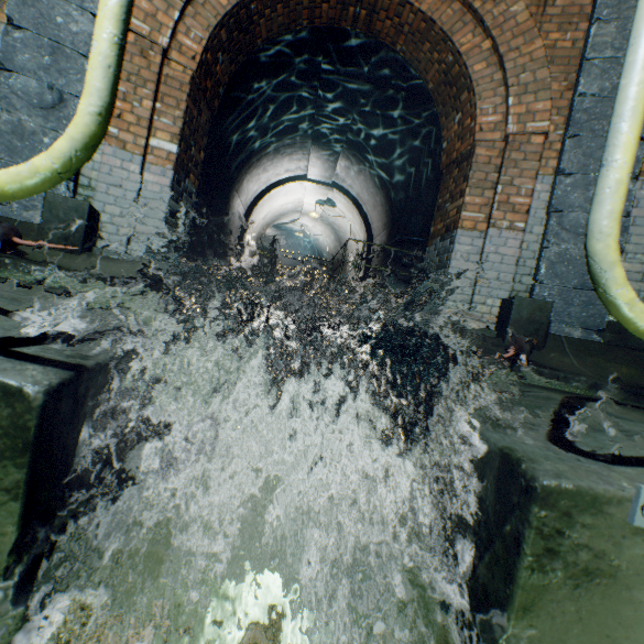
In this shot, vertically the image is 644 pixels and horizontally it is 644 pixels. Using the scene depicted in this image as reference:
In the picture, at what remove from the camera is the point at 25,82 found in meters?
3.07

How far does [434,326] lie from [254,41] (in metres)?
4.26

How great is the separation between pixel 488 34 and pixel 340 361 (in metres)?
4.01

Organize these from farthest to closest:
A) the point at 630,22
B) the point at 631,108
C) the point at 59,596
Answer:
1. the point at 630,22
2. the point at 59,596
3. the point at 631,108

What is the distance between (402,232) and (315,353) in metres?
6.53

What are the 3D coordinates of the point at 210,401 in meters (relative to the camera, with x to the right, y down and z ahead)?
(-0.50, 0.36, 1.55)

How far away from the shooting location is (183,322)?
244cm

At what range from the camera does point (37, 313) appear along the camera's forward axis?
1194mm

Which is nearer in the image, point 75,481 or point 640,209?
point 75,481

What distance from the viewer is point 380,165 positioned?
896 centimetres

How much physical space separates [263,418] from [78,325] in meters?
0.80

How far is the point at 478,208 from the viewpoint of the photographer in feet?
13.4

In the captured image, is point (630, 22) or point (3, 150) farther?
point (630, 22)

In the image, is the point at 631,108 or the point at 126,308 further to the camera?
the point at 126,308

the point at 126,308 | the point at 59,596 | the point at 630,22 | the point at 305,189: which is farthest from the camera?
the point at 305,189

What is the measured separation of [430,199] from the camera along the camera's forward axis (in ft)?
27.7

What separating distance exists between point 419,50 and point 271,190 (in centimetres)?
754

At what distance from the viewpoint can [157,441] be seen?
1221mm

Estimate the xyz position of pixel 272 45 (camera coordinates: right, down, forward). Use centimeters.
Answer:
(-82, -450, 578)

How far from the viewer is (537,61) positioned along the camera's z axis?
3855mm

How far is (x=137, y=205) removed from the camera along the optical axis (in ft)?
12.2

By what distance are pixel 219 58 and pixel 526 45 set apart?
3433 mm

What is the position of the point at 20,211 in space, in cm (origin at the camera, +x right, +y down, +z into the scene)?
(-276, -100, 314)
